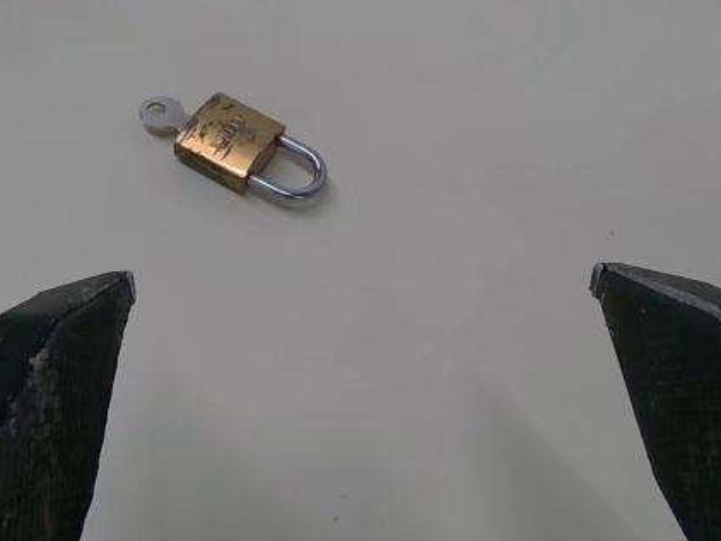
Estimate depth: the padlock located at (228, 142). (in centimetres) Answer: About 19.0 centimetres from the camera.
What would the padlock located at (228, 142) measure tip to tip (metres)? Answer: About 0.061 metres.
